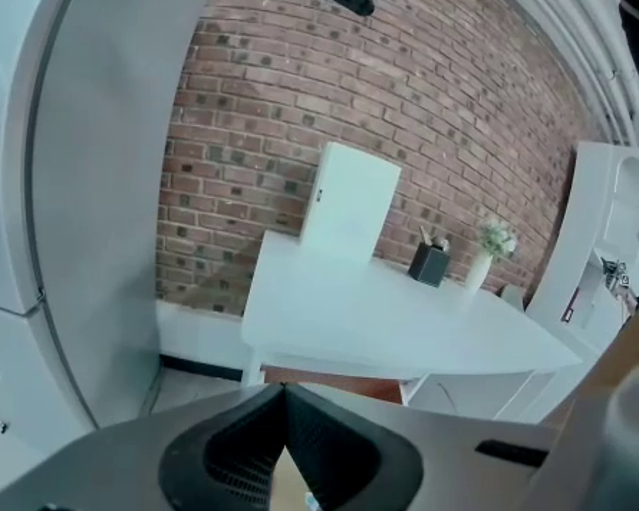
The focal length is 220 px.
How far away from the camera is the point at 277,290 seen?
0.340 m

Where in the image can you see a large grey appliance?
[30, 131]

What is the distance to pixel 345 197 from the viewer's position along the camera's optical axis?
2.163 ft

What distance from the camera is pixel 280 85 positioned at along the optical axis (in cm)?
62.7

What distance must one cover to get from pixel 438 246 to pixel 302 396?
2.353 ft

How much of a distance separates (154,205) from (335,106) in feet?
2.223

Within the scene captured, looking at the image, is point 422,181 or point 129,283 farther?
point 422,181

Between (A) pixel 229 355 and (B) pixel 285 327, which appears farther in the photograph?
(A) pixel 229 355

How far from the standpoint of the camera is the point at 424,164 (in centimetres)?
81.9

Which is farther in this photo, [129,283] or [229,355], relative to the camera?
[229,355]

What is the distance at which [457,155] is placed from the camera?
83.8 centimetres

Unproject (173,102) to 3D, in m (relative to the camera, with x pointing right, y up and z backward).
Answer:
(-0.454, 0.532, -0.552)

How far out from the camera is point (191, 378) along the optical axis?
0.829 metres

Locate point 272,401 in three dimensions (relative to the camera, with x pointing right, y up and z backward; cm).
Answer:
(-2.0, -6.6, -8.3)

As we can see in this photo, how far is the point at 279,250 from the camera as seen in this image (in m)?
0.559

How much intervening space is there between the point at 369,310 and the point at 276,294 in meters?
0.177

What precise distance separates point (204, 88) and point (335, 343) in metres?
0.831

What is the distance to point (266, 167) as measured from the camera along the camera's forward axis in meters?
0.698
